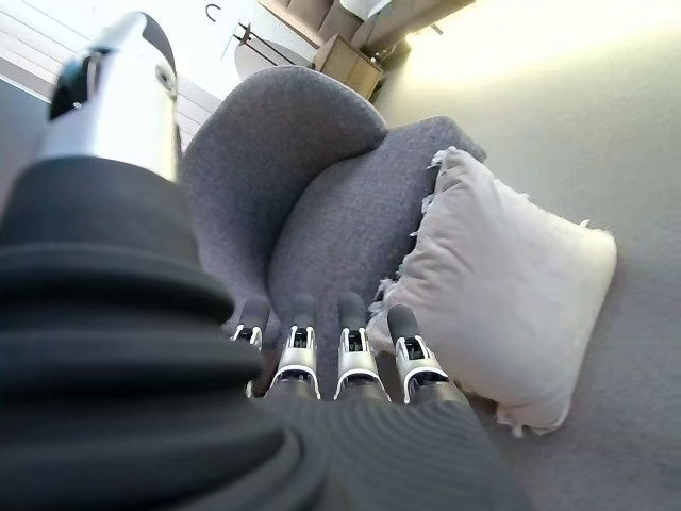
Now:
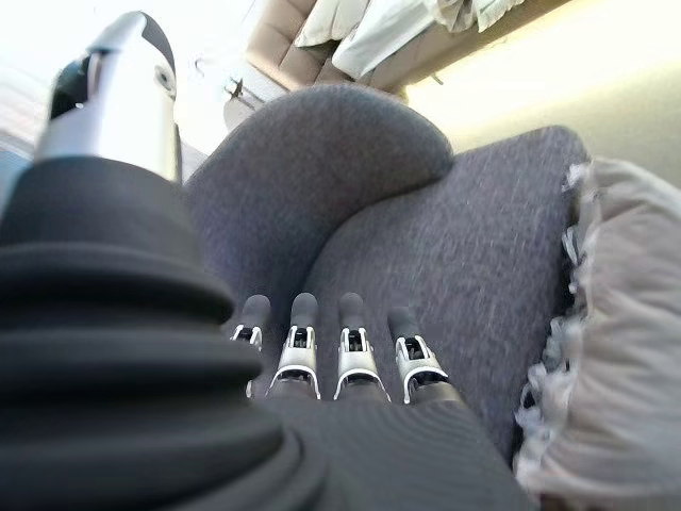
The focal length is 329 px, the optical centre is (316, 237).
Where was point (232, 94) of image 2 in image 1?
[240, 39]
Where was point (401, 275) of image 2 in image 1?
[333, 220]
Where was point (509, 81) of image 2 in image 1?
[492, 39]
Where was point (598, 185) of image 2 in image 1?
[447, 167]
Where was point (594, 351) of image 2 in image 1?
[408, 269]
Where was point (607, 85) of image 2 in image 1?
[557, 57]
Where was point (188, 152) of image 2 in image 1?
[203, 98]
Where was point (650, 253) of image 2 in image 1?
[452, 214]
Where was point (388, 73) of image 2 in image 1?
[391, 19]
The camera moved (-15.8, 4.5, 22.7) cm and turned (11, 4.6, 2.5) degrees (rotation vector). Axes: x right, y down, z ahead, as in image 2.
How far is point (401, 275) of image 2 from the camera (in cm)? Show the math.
Same point in image 1: (333, 220)
Lens distortion: small
Corrected for the turn = (333, 220) rotated by (-11, -4.6, -2.5) degrees = (307, 283)
Shift in x = 307 - 401 = -94 px
Pixels from centre = 307 - 316 = -9 px
Depth = (focal length · move right - pixels from centre · move ahead) / shift = (329 · (-15.8) - (-9) · 22.7) / (-94) = (-5198.2 - (-204.3)) / (-94) = -4993.9 / (-94) = 53.1 cm
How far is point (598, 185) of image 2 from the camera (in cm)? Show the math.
Same point in image 1: (447, 167)
Lens distortion: too large to triangulate
Estimated depth ≈ 40.8 cm
